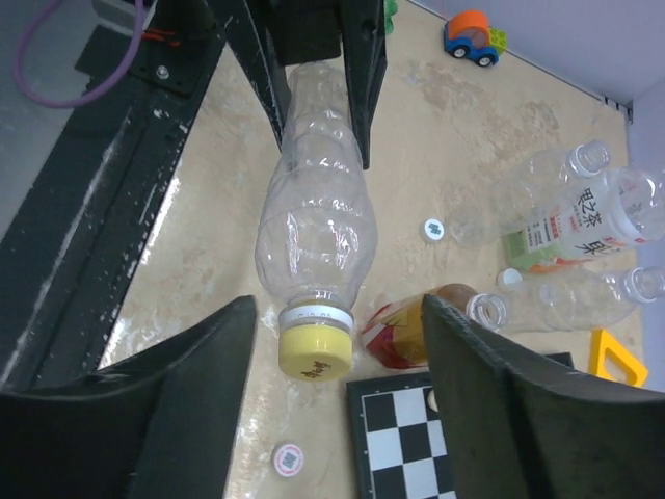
Q: If a depth image from this camera shows near things brighter, would the white cap located at (287, 456) appear darker than the yellow cap located at (315, 352)?
A: yes
Q: If a vertical line through the gripper splits the frame and I delete the piece lacking the white cap located at (287, 456), is it the left or right piece that gets deleted?
A: right
